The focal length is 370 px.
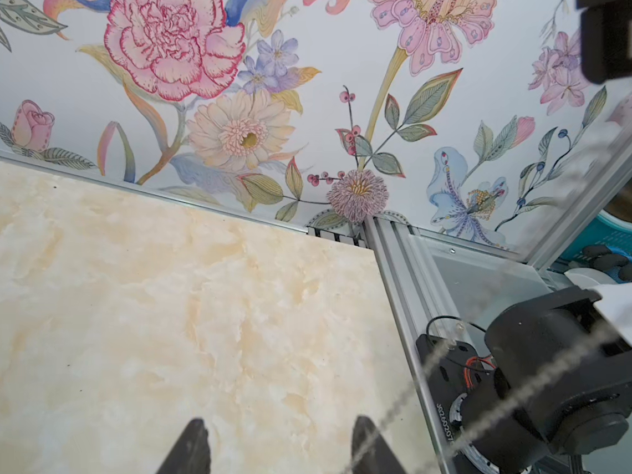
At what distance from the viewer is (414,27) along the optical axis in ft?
1.459

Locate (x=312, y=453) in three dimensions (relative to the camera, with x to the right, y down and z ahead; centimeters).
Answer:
(-0.4, 15.5, 29.0)

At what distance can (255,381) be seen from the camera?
315mm

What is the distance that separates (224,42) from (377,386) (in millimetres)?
390

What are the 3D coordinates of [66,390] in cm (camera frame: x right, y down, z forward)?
(-18.0, 10.3, 25.4)

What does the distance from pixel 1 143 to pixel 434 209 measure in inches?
24.72

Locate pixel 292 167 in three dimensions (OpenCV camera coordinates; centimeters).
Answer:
(-3.6, -9.4, 53.2)

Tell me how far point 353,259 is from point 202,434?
0.410m

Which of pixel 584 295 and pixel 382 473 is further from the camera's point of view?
pixel 584 295

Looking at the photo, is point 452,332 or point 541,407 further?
point 452,332

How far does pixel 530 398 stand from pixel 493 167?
1.225 feet

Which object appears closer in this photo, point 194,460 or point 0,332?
point 194,460

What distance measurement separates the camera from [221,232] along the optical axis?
17.24 inches

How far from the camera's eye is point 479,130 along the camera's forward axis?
0.531 metres

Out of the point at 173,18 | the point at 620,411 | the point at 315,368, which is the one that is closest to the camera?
the point at 620,411

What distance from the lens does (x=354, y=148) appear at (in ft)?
1.721

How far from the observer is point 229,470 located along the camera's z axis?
259 mm

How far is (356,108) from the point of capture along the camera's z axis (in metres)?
0.493

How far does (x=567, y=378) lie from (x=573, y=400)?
0.012 meters

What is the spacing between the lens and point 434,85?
0.487m

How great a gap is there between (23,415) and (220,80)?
14.74 inches

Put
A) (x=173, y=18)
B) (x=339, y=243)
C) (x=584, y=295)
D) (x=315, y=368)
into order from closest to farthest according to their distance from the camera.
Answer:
(x=584, y=295)
(x=315, y=368)
(x=173, y=18)
(x=339, y=243)

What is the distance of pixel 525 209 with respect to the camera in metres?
0.618
